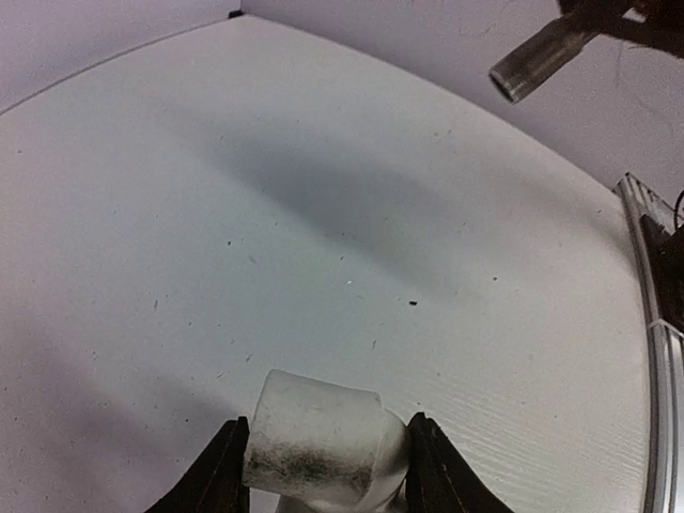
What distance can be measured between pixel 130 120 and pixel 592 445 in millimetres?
474

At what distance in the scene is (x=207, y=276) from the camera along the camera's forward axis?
21.5 centimetres

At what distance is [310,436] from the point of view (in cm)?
7.9

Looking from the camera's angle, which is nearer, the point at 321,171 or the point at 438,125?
the point at 321,171

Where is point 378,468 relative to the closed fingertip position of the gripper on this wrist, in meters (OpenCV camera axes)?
(0.011, 0.002, -0.016)

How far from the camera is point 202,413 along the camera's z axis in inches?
6.43

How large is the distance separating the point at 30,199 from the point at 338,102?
0.32 m

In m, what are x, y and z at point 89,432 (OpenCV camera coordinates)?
(-0.123, 0.092, 0.139)

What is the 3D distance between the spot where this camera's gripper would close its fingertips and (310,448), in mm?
18

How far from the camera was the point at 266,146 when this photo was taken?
0.31m

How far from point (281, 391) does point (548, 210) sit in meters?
0.37

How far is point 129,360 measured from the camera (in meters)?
0.17

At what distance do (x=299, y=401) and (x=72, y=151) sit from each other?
309mm

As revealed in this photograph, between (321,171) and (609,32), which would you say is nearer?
(609,32)

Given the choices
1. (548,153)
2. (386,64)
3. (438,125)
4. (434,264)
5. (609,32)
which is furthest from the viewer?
(386,64)

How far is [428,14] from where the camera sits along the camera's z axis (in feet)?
1.50

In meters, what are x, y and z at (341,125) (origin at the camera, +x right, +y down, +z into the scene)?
(0.008, -0.126, 0.354)

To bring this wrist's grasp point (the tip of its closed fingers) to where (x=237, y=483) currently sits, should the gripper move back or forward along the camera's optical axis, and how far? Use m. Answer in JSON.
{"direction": "back", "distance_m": 0.017}

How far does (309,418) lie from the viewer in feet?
0.27

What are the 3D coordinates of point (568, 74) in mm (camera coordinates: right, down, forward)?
(338, -253, 406)

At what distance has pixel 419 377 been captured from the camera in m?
0.20

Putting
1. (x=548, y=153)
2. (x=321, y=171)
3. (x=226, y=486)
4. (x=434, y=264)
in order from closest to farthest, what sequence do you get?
(x=226, y=486) → (x=434, y=264) → (x=321, y=171) → (x=548, y=153)

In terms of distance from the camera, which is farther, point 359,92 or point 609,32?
point 359,92

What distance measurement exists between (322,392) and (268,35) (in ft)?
1.83

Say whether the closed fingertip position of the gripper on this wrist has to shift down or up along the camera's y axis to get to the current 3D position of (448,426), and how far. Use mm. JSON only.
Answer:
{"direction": "down", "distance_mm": 49}

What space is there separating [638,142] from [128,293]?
2.130ft

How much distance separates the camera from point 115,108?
306 mm
